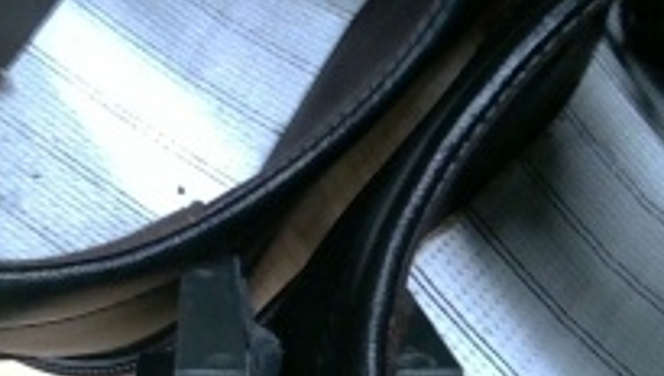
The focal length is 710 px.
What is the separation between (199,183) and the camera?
17.6 centimetres

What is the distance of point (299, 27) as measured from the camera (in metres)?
0.18

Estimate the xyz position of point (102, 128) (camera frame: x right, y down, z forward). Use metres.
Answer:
(-0.059, -0.015, 0.175)

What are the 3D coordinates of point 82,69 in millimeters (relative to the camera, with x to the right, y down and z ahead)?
(-64, -30, 177)

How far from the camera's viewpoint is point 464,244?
0.17 meters

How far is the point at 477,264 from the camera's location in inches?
6.76

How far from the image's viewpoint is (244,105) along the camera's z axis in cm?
18.0

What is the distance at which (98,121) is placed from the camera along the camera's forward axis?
176mm

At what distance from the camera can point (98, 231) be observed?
0.17m

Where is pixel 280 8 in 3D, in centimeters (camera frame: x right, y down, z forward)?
(-1.4, -4.5, 18.4)

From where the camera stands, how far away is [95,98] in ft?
0.58

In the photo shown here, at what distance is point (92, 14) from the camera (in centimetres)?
17.8
